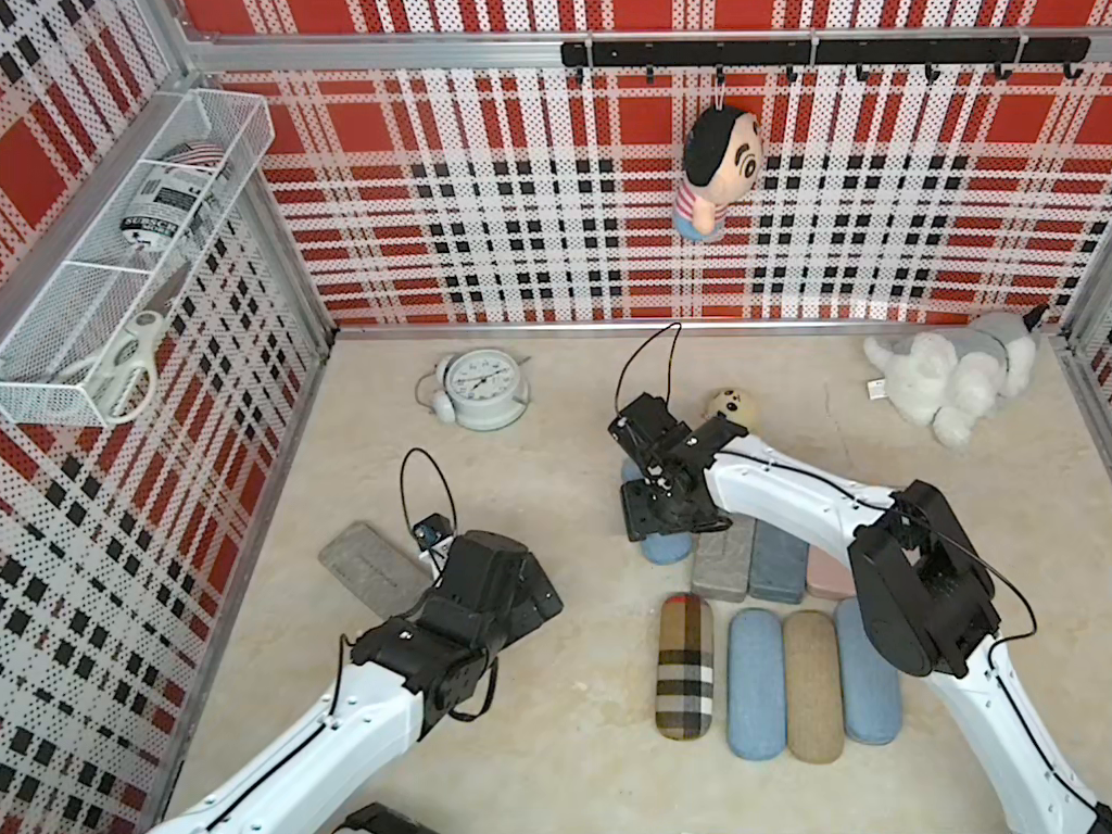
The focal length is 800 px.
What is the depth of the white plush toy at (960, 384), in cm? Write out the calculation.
Edges: (949, 329), (970, 439)
Physical span: about 15.3 cm
Span in pixels = sqrt((970 - 949)^2 + (439 - 329)^2) = 112 px
Distance = focal length * physical span / span in pixels = 800 * 15.3 / 112 = 109.3 cm
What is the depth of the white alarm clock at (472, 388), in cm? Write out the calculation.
Edges: (472, 348), (472, 429)
Physical span: about 12.0 cm
Span in pixels = 429 - 348 = 81 px
Distance = focal length * physical span / span in pixels = 800 * 12.0 / 81 = 118.5 cm
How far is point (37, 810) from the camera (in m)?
0.711
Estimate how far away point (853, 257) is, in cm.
121.1
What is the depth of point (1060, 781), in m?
0.641
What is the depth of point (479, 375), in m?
1.129
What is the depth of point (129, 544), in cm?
84.1
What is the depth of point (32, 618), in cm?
70.9
